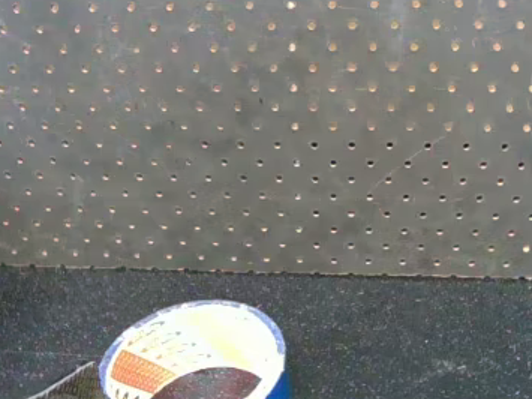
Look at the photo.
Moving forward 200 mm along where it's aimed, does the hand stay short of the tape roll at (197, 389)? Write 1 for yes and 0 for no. 0
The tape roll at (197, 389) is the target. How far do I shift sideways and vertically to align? Translate 80 mm left and 153 mm down.
